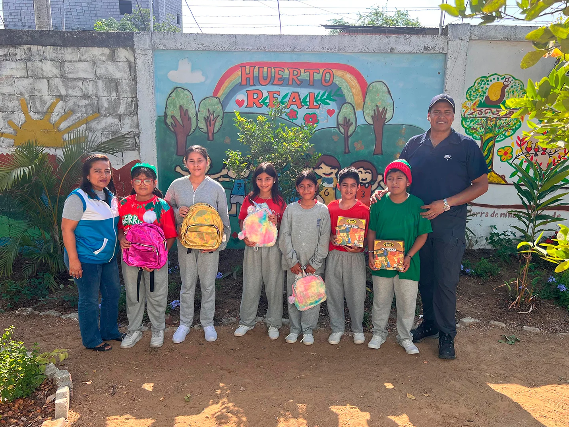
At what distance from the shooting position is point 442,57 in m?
5.60

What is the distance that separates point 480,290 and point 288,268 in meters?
2.71

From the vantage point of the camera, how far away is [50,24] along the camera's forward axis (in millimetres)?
8214

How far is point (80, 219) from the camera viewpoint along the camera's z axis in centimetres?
331

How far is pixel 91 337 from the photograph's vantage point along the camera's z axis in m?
3.55

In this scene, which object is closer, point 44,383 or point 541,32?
point 541,32

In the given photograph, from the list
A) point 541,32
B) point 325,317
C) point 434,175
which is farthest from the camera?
point 325,317

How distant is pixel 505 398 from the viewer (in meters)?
2.98

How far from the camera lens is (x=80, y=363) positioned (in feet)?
11.2

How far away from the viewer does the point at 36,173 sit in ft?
15.6

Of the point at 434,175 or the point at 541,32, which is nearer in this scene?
the point at 541,32

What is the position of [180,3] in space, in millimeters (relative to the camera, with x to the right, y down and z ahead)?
(-6506, -13096, 25694)

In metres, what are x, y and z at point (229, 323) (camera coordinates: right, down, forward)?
(-0.56, 1.10, 4.17)

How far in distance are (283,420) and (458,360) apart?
1644 mm

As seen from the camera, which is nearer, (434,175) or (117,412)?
(117,412)

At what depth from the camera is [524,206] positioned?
4.67m

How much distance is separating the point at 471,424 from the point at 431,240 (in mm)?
1413

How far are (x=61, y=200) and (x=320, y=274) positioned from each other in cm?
338

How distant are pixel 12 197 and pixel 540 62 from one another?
23.2ft

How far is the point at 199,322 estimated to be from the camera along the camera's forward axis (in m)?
4.16

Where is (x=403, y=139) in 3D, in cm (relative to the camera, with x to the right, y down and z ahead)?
(167, -104, 575)

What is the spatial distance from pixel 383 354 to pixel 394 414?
75 cm

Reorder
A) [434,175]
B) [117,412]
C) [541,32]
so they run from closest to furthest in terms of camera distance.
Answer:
[541,32] → [117,412] → [434,175]
